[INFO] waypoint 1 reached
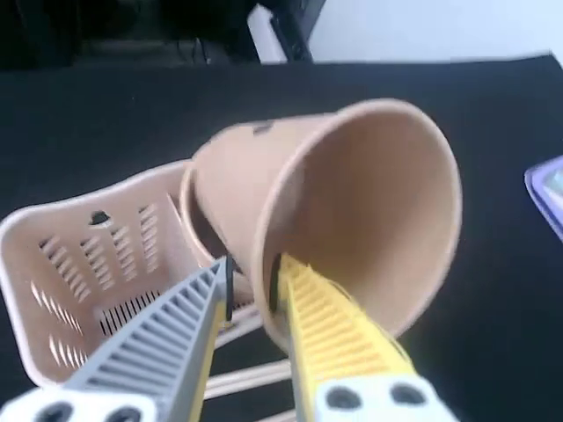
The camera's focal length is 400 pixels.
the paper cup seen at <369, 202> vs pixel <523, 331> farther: pixel <523, 331>
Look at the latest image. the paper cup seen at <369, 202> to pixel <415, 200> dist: 20 millimetres
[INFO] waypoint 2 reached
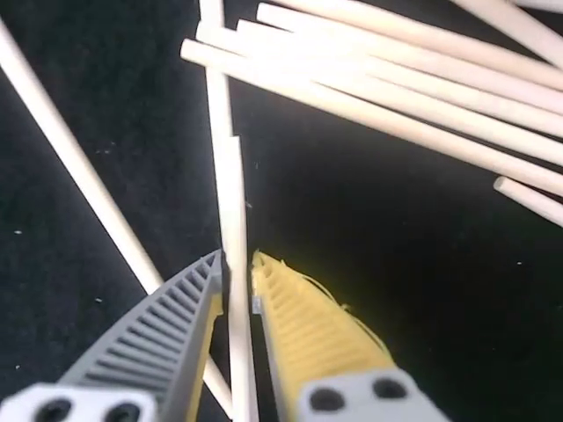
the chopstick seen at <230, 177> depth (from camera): 119 millimetres
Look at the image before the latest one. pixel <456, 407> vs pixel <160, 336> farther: pixel <456, 407>
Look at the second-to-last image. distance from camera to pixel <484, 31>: 723 millimetres
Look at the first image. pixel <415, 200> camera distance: 163 millimetres
